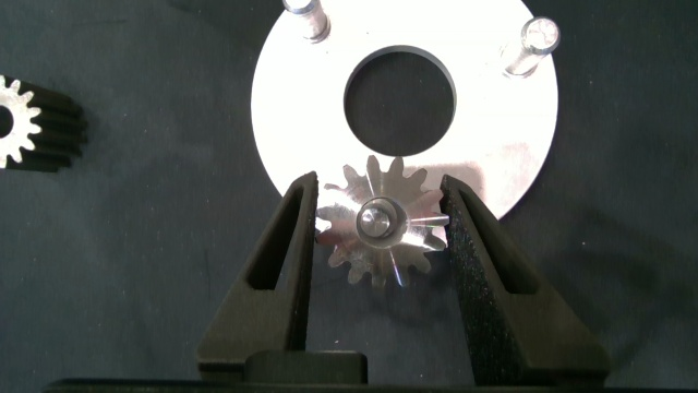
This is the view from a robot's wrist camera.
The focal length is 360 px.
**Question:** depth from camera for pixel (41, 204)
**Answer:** About 181 millimetres from the camera.

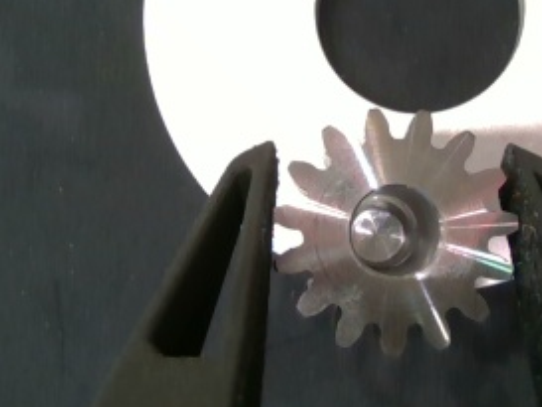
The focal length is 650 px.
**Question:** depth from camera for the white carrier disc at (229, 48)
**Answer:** About 161 millimetres from the camera.

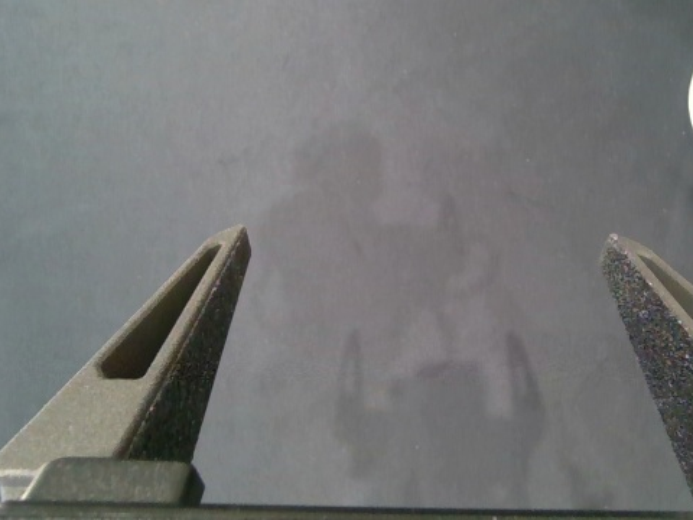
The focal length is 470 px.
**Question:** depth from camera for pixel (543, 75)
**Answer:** About 322 millimetres from the camera.

